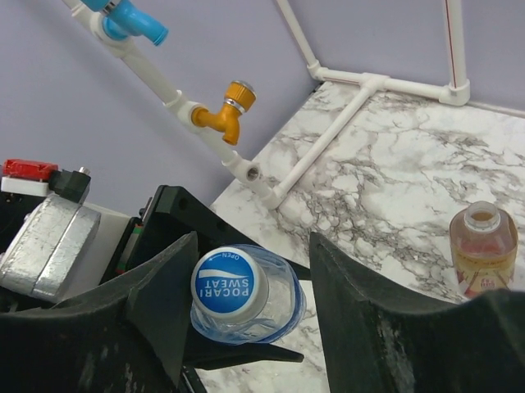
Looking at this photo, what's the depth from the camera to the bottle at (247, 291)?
12.8 centimetres
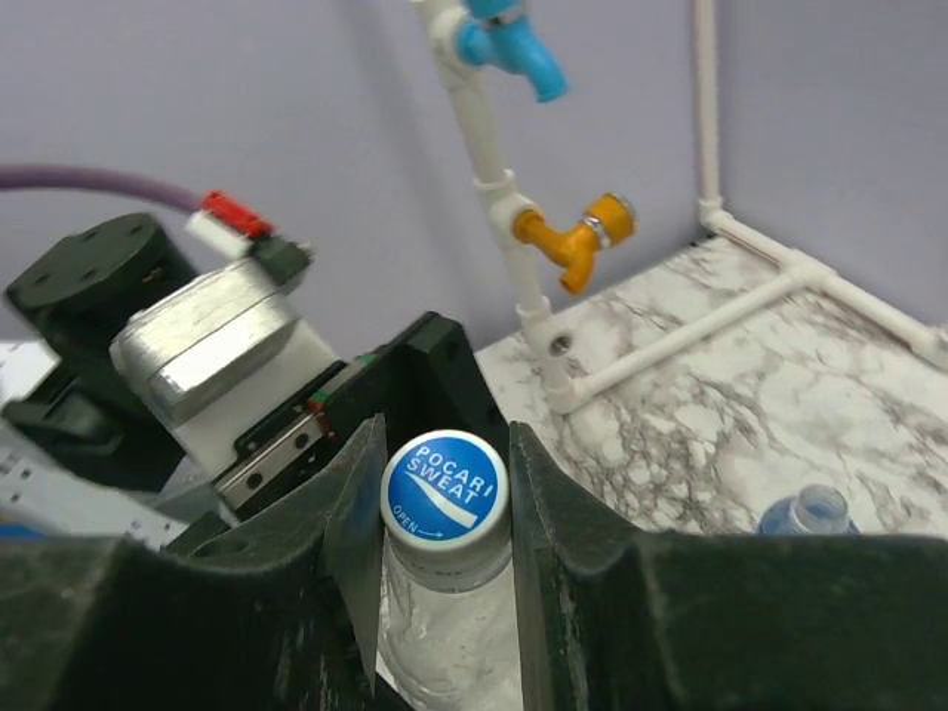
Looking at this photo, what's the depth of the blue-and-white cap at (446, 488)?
12.0 centimetres
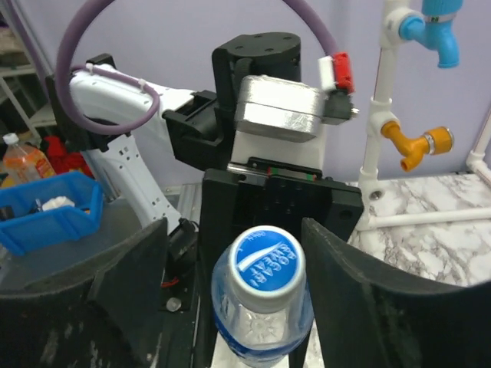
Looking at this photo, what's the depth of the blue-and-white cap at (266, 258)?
12.0 centimetres
